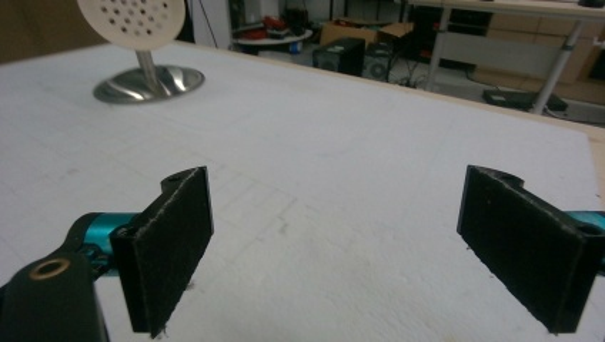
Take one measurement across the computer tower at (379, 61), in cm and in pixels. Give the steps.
Real size ≈ 14.0 cm
Endpoints: (364, 60), (389, 62)
Size in pixels = sqrt((389 - 364)^2 + (62 - 60)^2) = 25 px
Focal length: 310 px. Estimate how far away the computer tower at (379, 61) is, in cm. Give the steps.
Depth = focal length * real size / size in pixels = 310 * 14.0 / 25 = 173.6 cm
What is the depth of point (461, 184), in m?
0.251
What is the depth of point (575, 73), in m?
1.894
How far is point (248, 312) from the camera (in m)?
0.163
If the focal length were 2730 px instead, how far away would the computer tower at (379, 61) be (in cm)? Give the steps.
Depth = focal length * real size / size in pixels = 2730 * 14.0 / 25 = 1528.8 cm
